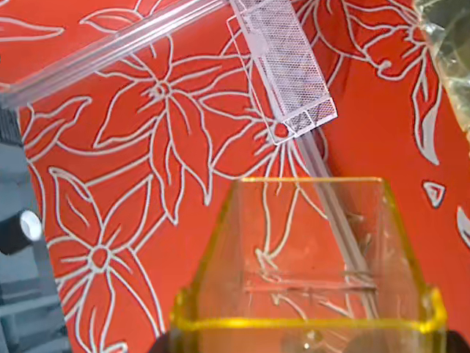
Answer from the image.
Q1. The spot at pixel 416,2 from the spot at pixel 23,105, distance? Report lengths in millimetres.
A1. Roughly 884 millimetres in a straight line.

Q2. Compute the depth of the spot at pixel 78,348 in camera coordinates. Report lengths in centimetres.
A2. About 92.1 centimetres from the camera.

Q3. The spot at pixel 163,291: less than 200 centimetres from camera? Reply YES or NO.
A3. YES

